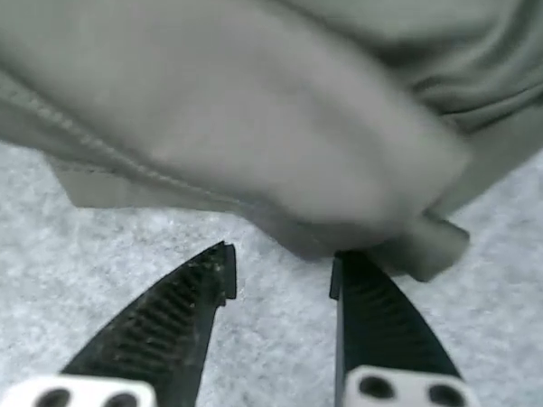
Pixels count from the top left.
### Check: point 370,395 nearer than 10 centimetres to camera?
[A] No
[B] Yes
[B]

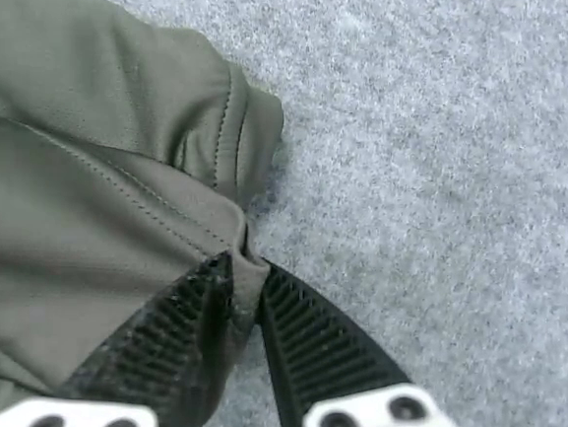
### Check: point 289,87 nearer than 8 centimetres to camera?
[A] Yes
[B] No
[B]

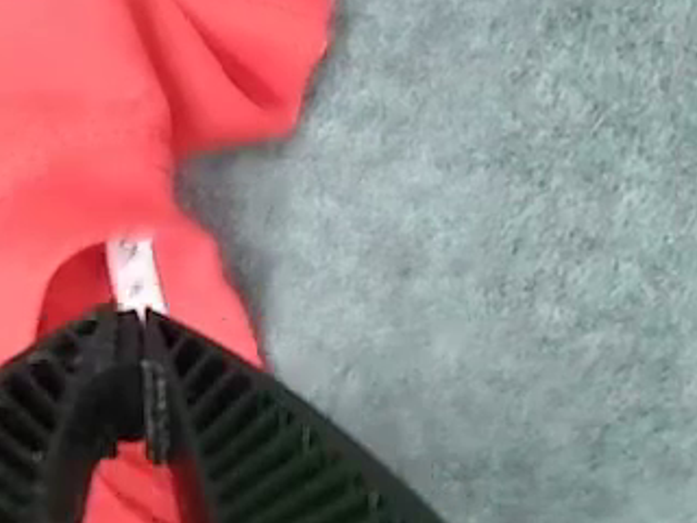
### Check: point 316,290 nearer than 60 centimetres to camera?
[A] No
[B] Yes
[B]

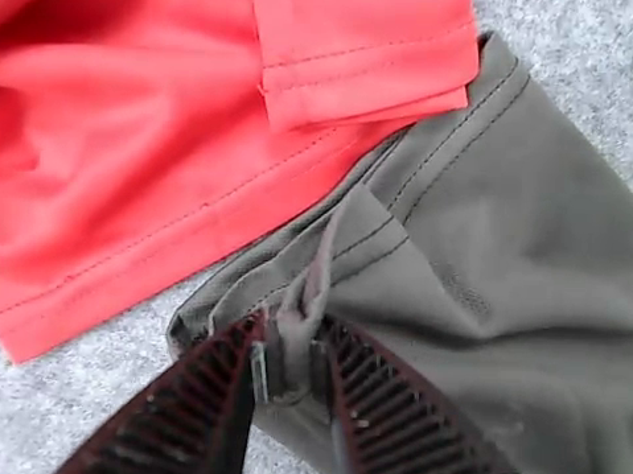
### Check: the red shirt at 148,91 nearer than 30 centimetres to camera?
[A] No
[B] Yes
[B]

